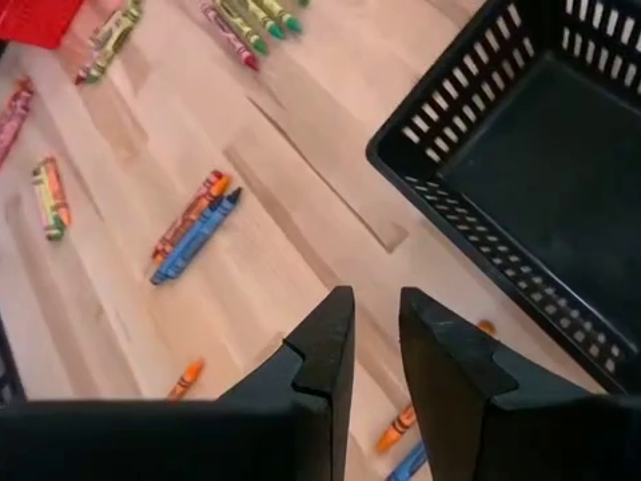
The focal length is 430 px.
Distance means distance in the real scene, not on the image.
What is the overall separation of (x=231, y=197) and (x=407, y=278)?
14.4 cm

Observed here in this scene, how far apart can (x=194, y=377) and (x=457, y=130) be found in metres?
0.240

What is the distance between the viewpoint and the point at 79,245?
41.9 centimetres

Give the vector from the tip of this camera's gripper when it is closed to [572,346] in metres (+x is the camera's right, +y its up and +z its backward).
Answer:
(0.072, -0.020, -0.039)

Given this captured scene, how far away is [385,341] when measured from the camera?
242mm

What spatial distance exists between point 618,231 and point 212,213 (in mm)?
250

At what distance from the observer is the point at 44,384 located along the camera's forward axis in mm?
420

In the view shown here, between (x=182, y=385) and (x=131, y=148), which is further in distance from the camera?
(x=131, y=148)

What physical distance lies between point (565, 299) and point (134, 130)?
36.7 cm

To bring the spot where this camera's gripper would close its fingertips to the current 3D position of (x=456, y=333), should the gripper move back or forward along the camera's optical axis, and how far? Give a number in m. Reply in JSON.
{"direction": "back", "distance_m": 0.030}

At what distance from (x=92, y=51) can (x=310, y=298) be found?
14.15 inches

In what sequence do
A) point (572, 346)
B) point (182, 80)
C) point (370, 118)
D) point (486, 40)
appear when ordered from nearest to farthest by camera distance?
point (572, 346), point (486, 40), point (370, 118), point (182, 80)

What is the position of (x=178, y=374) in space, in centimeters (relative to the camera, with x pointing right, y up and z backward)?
(-10.4, -9.9, -32.7)

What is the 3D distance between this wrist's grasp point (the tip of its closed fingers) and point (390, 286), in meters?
0.138

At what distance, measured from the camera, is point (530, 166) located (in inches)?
8.25

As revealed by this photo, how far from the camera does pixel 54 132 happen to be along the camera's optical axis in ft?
1.554

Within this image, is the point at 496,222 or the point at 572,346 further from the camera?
the point at 496,222

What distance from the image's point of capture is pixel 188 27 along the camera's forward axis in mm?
373

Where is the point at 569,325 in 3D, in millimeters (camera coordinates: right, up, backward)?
(96, -33, -163)

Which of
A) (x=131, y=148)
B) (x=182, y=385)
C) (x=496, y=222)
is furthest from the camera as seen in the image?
(x=131, y=148)

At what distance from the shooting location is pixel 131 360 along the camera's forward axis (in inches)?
14.07

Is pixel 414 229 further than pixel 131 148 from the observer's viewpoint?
No

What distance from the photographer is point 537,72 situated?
0.212 meters

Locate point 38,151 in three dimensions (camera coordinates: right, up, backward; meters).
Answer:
(-0.306, 0.097, -0.486)

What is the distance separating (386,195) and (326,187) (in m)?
0.043

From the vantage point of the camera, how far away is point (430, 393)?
3.28 inches

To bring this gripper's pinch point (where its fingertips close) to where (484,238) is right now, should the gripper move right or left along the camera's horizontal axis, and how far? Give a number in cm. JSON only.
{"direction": "right", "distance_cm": 5.7}
